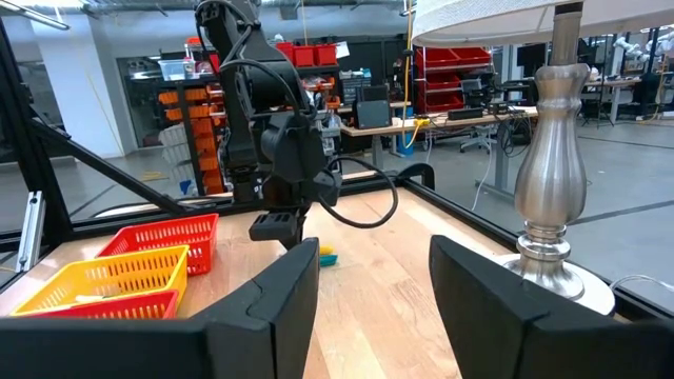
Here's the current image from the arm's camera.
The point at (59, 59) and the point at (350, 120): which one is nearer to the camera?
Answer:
the point at (350, 120)
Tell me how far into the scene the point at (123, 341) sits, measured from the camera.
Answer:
0.04m
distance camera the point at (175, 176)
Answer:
2.75m
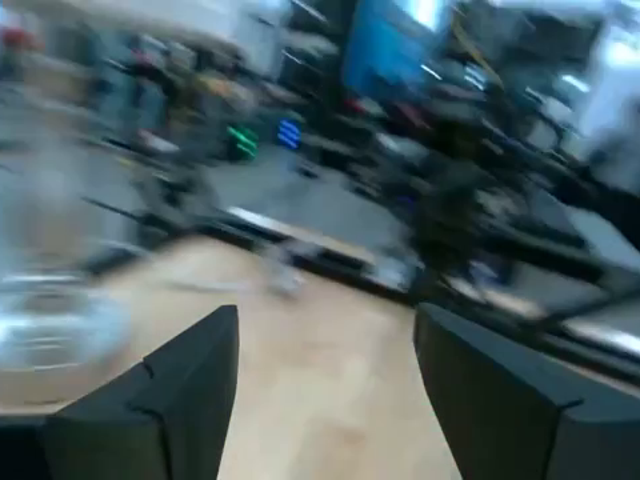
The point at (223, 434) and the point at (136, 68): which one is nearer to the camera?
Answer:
the point at (223, 434)
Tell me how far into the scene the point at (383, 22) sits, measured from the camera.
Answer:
1.06m
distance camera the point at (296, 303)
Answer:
0.58m
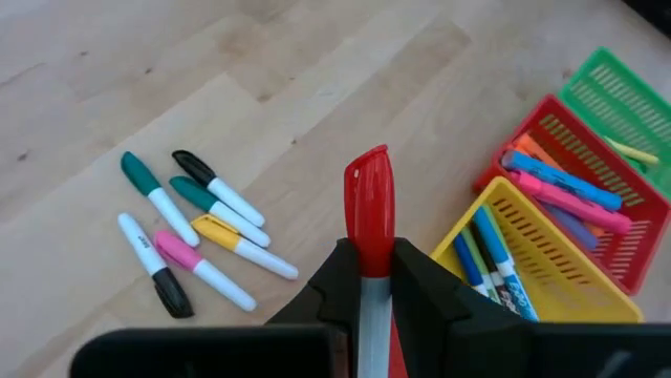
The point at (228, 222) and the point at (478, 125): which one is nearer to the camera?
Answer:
the point at (228, 222)
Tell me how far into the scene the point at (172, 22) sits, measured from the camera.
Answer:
0.32m
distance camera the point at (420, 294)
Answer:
0.07m
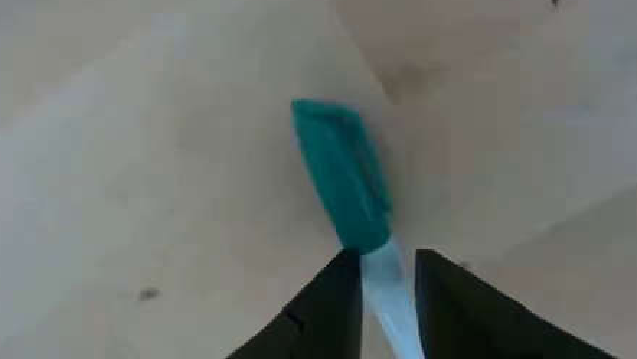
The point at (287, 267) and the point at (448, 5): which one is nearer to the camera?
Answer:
the point at (448, 5)
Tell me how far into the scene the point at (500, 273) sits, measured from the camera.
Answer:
0.12m
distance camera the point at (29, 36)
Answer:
0.12m
